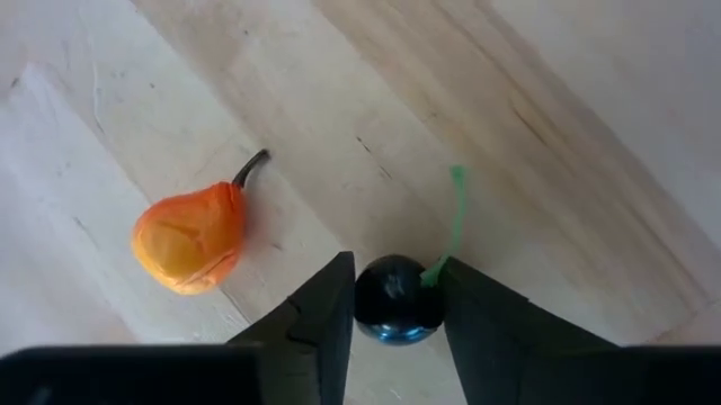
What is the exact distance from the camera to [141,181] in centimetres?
13.1

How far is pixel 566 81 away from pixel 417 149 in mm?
44

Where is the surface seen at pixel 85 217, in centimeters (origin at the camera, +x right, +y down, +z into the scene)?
(-10.7, 0.5, 13.8)

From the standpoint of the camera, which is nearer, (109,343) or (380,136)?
(380,136)

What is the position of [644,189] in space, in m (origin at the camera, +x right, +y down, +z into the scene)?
(0.075, -0.004, 0.097)

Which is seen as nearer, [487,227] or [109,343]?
[487,227]

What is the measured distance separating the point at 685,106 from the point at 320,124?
0.322 ft

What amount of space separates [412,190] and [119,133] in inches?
4.21

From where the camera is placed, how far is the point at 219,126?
12.1 centimetres

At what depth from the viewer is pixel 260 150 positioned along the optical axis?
0.391ft

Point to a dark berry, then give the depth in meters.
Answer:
(393, 298), 0.095 meters

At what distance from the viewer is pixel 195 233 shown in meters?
0.102

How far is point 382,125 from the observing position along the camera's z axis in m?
0.110

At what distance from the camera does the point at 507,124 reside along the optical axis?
0.102 m

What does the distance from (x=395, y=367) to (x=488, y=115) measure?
0.083m

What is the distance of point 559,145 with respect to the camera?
0.100 metres

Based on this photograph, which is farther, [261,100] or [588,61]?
[261,100]

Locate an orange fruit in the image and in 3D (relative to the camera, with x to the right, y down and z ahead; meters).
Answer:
[189,237], at (-0.048, 0.009, 0.101)

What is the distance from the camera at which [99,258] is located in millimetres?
139
